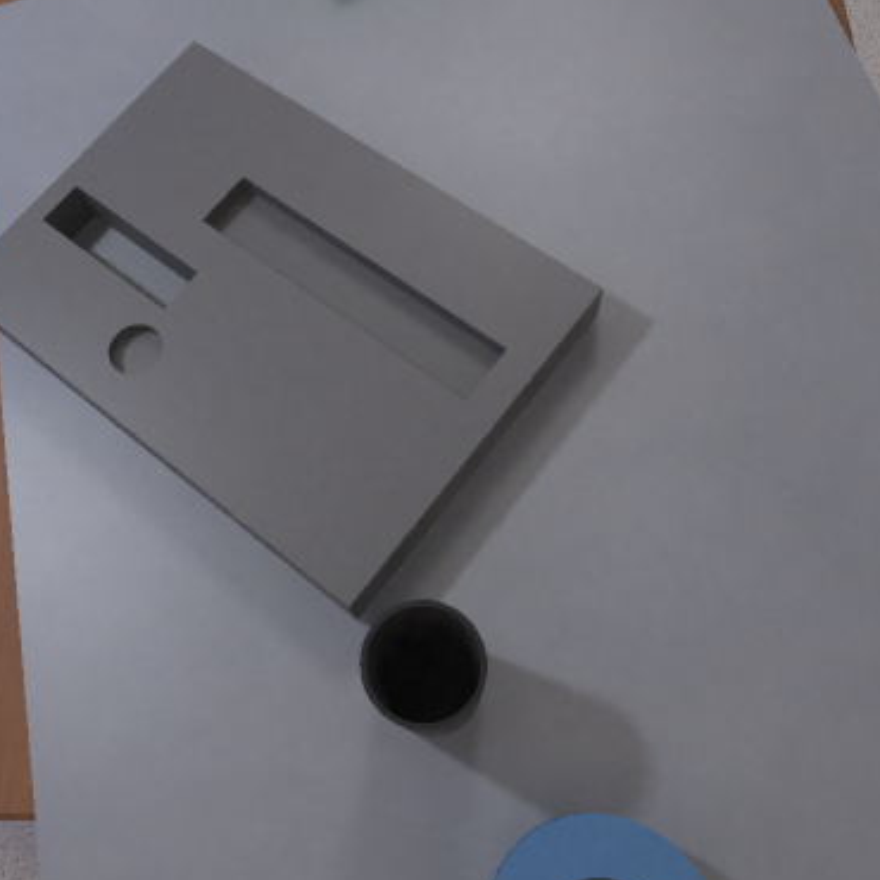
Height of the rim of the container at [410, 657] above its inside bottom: 5 cm
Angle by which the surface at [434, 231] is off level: 0°
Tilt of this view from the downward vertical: 20°
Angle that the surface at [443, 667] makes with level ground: 0°
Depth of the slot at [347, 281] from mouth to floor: 1 cm
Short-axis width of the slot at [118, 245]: 2 cm
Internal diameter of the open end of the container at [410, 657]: 3 cm
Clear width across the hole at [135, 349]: 2 cm
